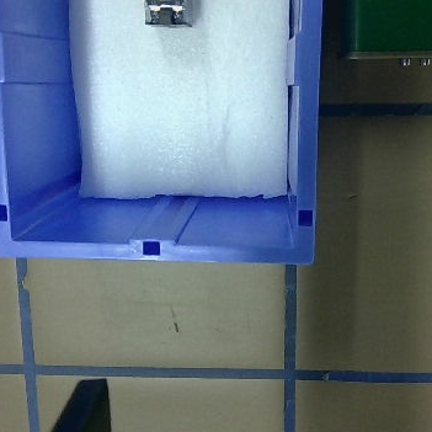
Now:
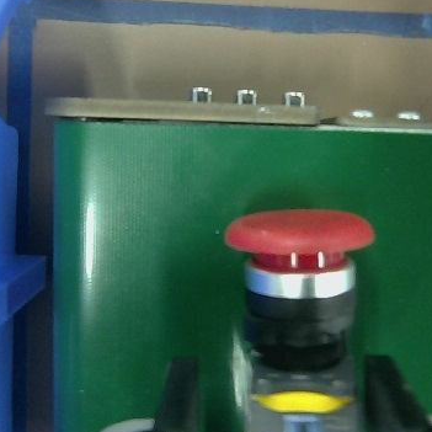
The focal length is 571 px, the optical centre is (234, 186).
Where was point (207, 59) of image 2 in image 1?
out of view
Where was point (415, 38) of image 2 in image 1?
out of view
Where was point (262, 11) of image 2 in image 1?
out of view
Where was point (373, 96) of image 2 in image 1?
out of view
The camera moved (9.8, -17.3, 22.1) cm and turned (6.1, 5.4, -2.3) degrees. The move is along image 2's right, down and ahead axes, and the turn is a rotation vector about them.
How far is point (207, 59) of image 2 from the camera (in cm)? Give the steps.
Same point in image 1: out of view, so can't triangulate
Depth ≈ 23.8 cm
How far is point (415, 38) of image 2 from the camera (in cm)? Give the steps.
Same point in image 1: out of view, so can't triangulate
Depth ≈ 24.1 cm
